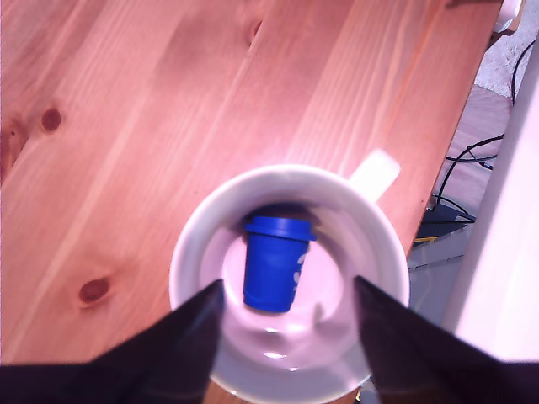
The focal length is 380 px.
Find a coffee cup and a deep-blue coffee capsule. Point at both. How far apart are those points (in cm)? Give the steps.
Coffee cup: at (197, 244), depth ≈ 14.1 cm
Deep-blue coffee capsule: at (274, 263), depth ≈ 17.7 cm
Difference across the image ≈ 3.1 cm
Depth difference = 17.7 − 14.1 = 3.6 cm
Straight-line distance = √(difference across the image² + depth difference²) = √(3.1² + 3.6²) = 4.8 cm
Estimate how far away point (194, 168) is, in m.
0.222
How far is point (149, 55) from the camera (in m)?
0.232
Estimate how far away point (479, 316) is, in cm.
19.8
